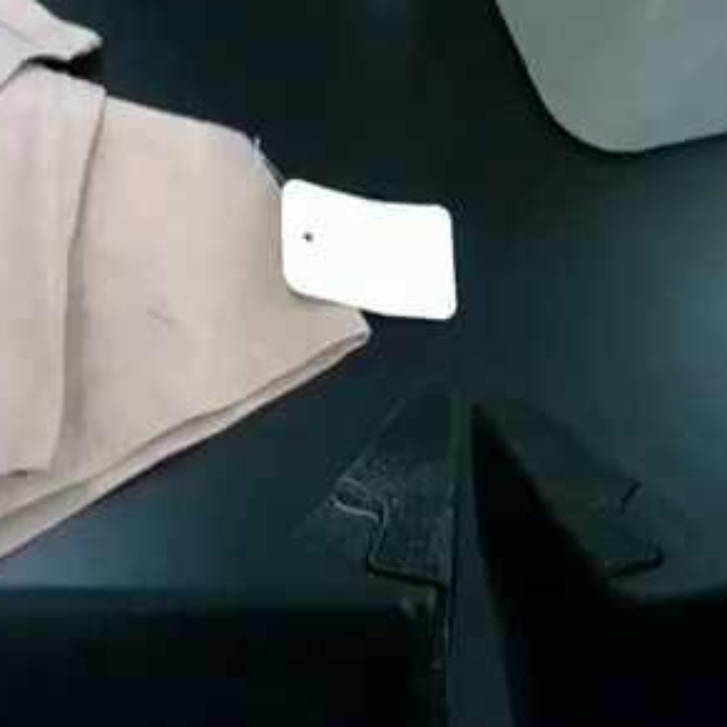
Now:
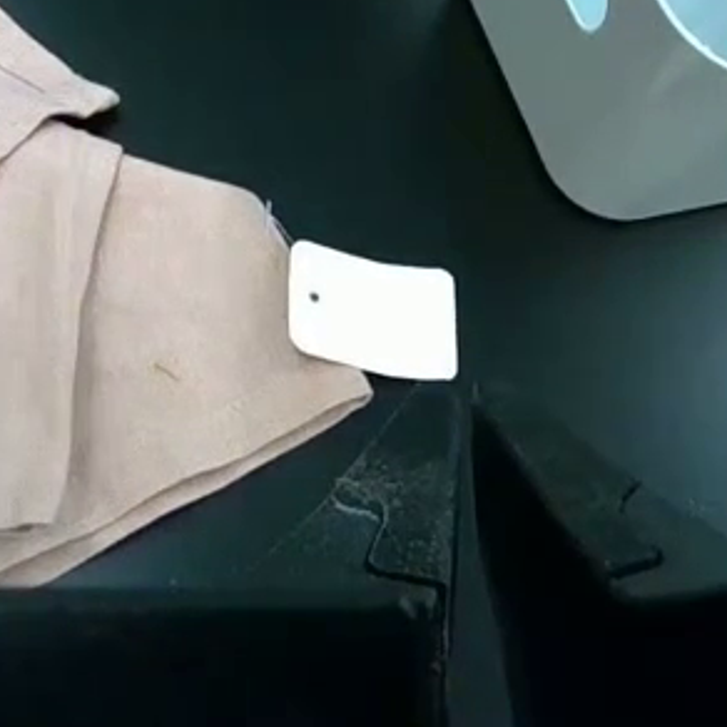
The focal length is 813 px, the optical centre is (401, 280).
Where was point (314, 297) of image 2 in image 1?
[308, 237]
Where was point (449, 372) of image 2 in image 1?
[447, 309]
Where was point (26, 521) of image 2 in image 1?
[21, 468]
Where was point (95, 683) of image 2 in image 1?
on the gripper
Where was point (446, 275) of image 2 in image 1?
[443, 211]
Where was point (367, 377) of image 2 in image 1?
[364, 316]
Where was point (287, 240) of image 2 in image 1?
[278, 179]
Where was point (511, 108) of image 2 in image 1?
[506, 41]
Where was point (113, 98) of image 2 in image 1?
[94, 40]
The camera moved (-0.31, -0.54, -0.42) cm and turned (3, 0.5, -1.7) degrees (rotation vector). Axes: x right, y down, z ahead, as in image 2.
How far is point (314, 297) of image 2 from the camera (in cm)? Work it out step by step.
Match in image 1: (308, 237)
Lens distortion: small
Corrected for the turn = (308, 237) rotated by (-3, -0.5, 1.7) degrees = (302, 277)
Shift in y = 277 - 297 = -20 px
Pixels from centre = 277 - 280 = -3 px
Depth = (focal length · move down - pixels from centre · move ahead) / shift = (813 · (-0.54) - (-3) · (-0.42)) / (-20) = (-439.02 - 1.26) / (-20) = -440.28 / (-20) = 22.0 cm
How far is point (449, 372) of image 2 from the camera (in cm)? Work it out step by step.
Match in image 1: (447, 309)
Lens distortion: small
Corrected for the turn = (447, 309) rotated by (-3, -0.5, 1.7) degrees = (439, 353)
Shift in y = 353 - 372 = -19 px
Pixels from centre = 353 - 280 = 73 px
Depth = (focal length · move down - pixels from centre · move ahead) / shift = (813 · (-0.54) - 73 · (-0.42)) / (-19) = (-439.02 - (-30.66)) / (-19) = -408.36 / (-19) = 21.5 cm
